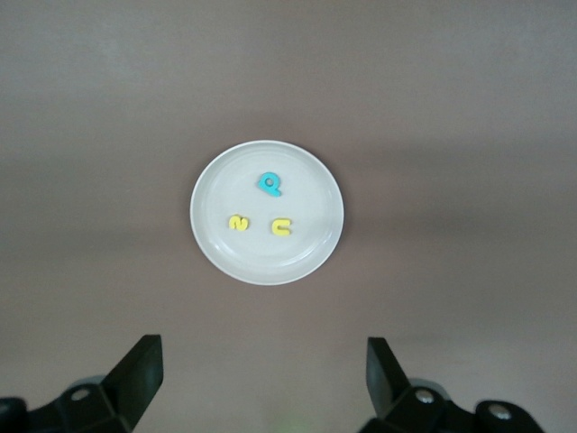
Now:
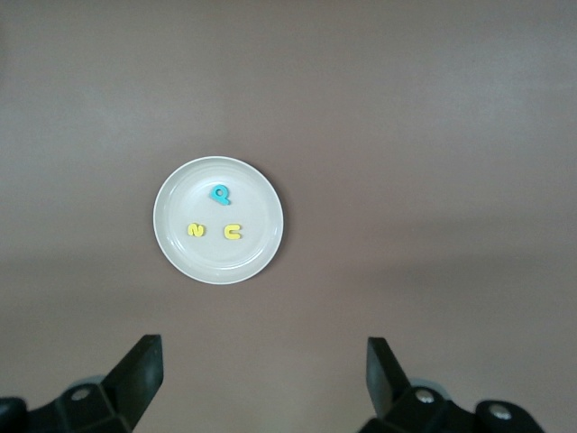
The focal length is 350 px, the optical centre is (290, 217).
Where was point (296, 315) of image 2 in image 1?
[342, 318]
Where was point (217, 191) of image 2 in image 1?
[267, 180]
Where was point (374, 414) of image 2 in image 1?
on the gripper
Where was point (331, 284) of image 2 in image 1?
[385, 289]
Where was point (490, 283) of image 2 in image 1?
[559, 298]
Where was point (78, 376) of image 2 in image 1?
[100, 365]
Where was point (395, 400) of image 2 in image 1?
on the gripper
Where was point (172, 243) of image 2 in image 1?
[210, 235]
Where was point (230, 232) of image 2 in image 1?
[278, 227]
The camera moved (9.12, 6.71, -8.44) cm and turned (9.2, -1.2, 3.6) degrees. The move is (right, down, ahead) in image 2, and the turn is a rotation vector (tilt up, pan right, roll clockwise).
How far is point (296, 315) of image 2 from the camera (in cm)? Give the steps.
Match in image 1: (342, 318)
Lens distortion: small
Without the rotation = (342, 318) rotated by (-9.2, 1.2, -3.6) degrees = (361, 379)
Shift in x = 361 - 296 = 65 px
Pixels from centre = 361 - 290 = 71 px
Depth = (focal length * move right - pixels from centre * move ahead) / shift = (350 * 9.12 - 71 * (-8.44)) / 65 = (3192 - (-599.24)) / 65 = 3791.24 / 65 = 58.3 cm
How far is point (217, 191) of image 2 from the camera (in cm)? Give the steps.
Match in image 1: (267, 180)
Lens distortion: small
Without the rotation = (267, 180) rotated by (-9.2, 1.2, -3.6) degrees = (274, 238)
Shift in x = 274 - 217 = 57 px
Pixels from centre = 274 - 290 = -16 px
Depth = (focal length * move right - pixels from centre * move ahead) / shift = (350 * 9.12 - (-16) * (-8.44)) / 57 = (3192 - 135.04) / 57 = 3056.96 / 57 = 53.6 cm
